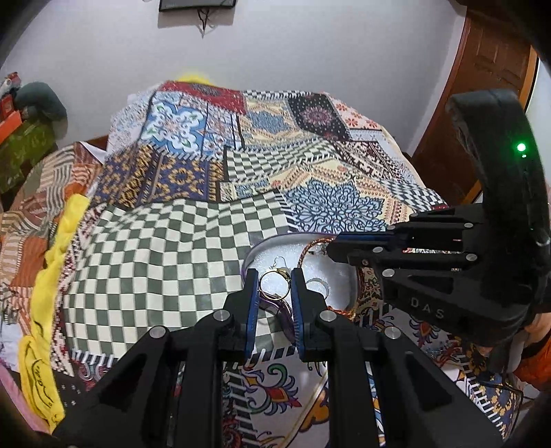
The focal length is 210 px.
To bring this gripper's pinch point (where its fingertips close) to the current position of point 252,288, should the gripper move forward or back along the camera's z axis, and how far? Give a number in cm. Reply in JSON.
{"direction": "back", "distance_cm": 2.9}

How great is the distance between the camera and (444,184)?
56.83 inches

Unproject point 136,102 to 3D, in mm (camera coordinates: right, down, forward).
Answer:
(-305, -261, 331)

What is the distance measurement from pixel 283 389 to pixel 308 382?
21mm

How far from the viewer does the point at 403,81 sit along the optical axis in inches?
48.20

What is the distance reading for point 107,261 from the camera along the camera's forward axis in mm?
156

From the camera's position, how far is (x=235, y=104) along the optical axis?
52.7 centimetres

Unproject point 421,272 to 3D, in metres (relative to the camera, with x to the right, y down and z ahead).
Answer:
(0.075, 0.026, 0.089)

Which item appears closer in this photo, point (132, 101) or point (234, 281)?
point (234, 281)

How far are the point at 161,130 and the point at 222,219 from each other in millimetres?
232

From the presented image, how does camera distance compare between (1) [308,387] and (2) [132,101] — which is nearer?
(1) [308,387]

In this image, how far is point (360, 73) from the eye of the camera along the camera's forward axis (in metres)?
1.149

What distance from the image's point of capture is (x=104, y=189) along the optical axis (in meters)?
0.264

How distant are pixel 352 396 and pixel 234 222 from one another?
0.669 ft

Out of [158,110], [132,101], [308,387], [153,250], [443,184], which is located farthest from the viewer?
[443,184]

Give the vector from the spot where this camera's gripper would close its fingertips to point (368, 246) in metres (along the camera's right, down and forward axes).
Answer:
(0.064, -0.018, 0.007)

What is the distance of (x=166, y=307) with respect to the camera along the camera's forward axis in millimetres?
153

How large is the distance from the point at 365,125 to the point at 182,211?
581mm

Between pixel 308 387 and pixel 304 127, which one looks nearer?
pixel 308 387

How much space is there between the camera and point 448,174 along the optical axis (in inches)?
54.85

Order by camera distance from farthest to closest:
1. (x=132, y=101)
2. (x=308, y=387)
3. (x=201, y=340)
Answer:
(x=132, y=101) → (x=308, y=387) → (x=201, y=340)

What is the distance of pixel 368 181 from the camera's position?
287mm

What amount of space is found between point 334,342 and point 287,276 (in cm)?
11.2

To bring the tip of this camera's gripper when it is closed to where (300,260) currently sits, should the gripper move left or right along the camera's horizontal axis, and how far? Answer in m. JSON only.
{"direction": "right", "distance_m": 0.021}

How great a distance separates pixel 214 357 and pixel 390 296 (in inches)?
3.48

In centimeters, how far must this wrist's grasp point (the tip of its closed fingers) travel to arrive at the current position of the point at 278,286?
4.3

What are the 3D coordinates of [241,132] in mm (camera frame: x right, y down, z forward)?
(-78, -201, 442)
